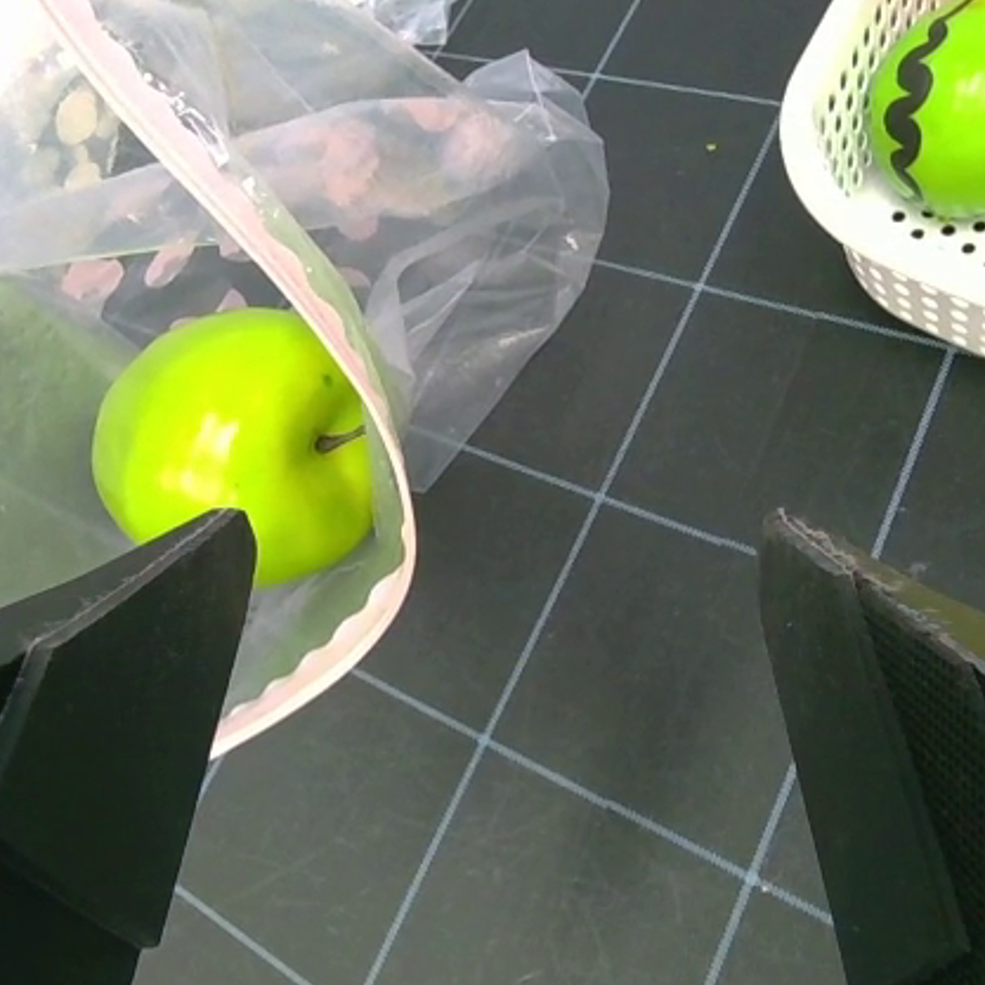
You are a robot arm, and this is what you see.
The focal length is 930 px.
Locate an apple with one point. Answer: (x=242, y=445)
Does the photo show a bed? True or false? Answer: False
